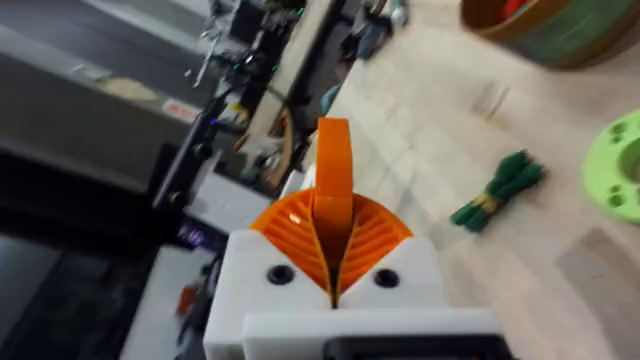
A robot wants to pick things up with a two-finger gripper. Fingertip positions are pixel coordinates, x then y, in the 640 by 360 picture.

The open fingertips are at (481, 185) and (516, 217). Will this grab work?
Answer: Yes

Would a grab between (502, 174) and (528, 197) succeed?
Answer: Yes

